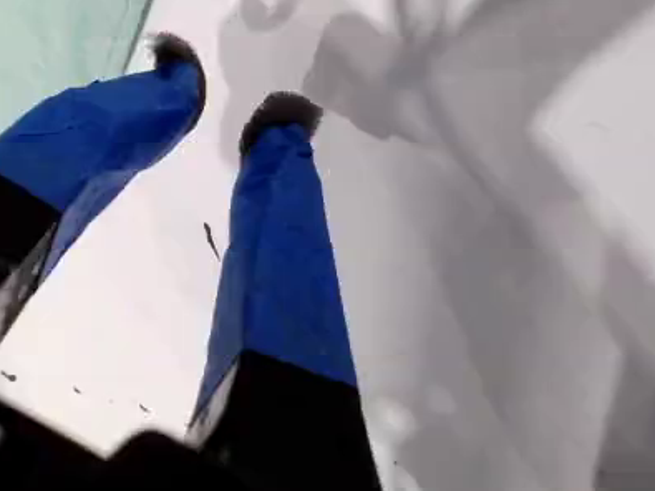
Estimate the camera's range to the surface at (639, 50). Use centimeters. 14.0 cm
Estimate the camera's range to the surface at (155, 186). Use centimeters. 23.9 cm
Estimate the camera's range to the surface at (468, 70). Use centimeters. 16.1 cm
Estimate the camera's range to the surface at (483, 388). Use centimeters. 18.3 cm
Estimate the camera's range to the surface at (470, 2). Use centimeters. 15.6 cm
